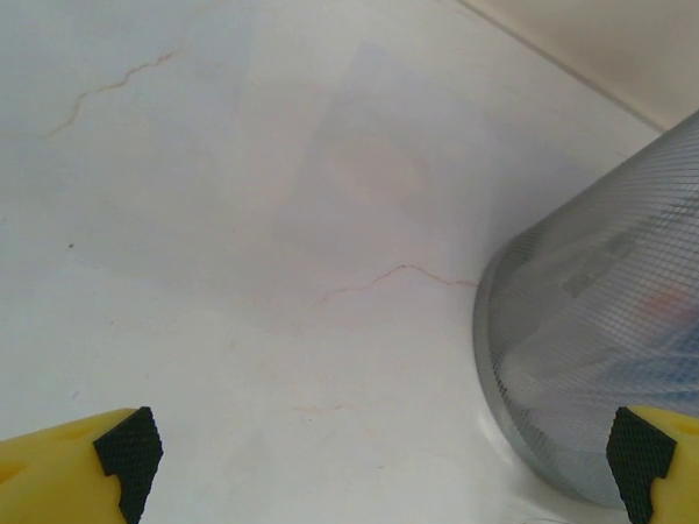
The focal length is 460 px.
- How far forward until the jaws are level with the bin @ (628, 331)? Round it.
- approximately 0.11 m
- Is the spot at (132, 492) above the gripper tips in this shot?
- no
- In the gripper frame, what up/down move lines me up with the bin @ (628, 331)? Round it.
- 0.05 m down
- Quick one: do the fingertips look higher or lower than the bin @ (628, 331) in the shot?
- lower
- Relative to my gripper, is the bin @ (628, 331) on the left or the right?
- right
